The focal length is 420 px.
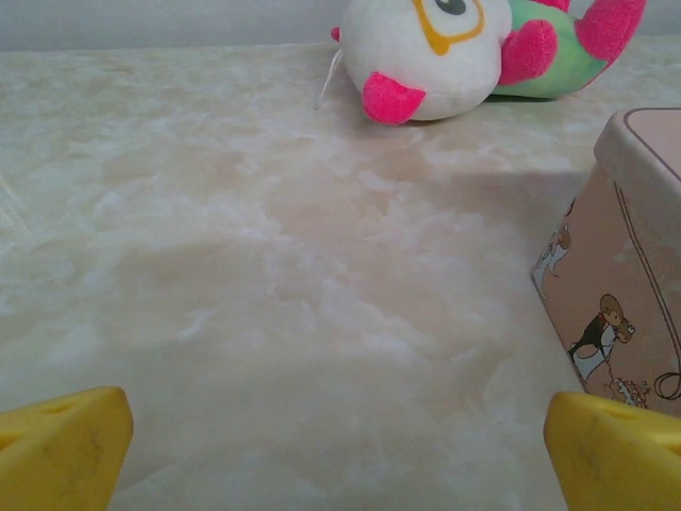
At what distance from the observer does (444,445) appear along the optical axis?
0.501 ft

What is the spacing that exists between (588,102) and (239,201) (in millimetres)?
289

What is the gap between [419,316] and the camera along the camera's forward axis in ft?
0.626

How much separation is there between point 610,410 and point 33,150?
0.327 m

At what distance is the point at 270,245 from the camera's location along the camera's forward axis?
218 millimetres

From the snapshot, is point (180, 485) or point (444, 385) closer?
point (180, 485)

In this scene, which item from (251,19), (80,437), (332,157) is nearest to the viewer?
(80,437)

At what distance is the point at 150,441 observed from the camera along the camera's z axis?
151mm

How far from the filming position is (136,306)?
0.624 ft

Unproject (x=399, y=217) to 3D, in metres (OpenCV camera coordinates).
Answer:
(0.037, -0.023, 0.235)

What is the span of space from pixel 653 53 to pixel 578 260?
0.373m

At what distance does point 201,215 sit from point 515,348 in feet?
0.565

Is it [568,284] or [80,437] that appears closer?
[80,437]

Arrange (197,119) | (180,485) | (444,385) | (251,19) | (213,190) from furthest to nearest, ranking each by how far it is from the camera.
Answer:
(251,19), (197,119), (213,190), (444,385), (180,485)

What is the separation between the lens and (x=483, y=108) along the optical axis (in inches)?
12.59

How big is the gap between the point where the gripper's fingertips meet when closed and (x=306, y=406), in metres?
0.072

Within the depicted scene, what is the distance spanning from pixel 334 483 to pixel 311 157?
193 millimetres

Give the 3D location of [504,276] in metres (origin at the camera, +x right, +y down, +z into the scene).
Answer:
(0.086, 0.009, 0.208)

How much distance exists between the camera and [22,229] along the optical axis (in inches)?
8.68

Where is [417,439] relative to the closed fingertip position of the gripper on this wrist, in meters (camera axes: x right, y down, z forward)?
(0.030, 0.032, 0.060)

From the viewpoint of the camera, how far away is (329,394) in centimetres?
16.5

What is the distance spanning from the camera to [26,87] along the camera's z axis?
32.4cm

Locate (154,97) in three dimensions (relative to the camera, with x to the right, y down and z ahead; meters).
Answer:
(-0.137, -0.124, 0.318)

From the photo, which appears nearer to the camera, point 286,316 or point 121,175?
point 286,316

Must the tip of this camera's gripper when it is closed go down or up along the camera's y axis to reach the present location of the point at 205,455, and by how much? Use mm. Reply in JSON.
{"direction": "down", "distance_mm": 36}

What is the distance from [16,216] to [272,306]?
0.516ft

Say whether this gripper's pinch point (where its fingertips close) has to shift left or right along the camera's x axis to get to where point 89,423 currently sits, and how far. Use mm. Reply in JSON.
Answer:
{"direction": "left", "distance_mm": 48}
